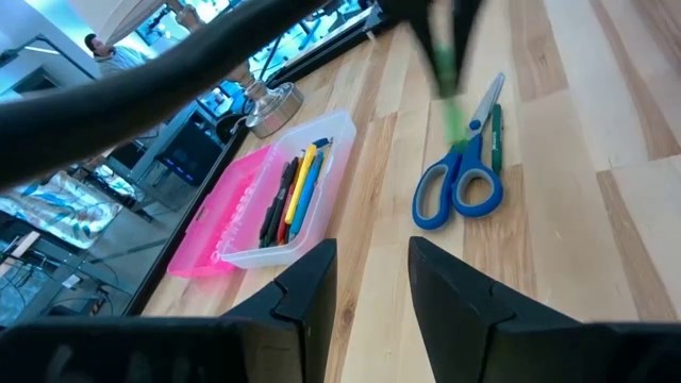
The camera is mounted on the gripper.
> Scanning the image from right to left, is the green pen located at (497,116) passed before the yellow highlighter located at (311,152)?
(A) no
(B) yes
B
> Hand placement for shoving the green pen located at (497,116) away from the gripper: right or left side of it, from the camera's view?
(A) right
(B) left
B
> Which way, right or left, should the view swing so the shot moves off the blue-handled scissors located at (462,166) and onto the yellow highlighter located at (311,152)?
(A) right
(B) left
B
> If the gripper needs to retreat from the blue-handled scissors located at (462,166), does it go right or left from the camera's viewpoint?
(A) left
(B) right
A
